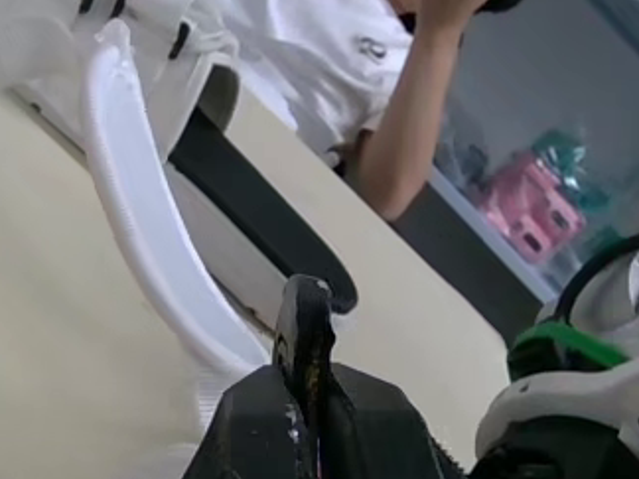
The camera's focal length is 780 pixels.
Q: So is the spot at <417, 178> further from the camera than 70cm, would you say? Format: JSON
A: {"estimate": true}
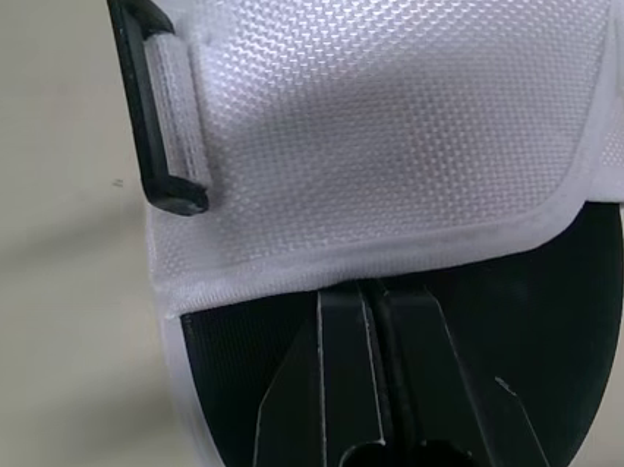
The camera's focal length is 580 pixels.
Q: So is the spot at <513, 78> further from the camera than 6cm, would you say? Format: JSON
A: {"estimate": true}
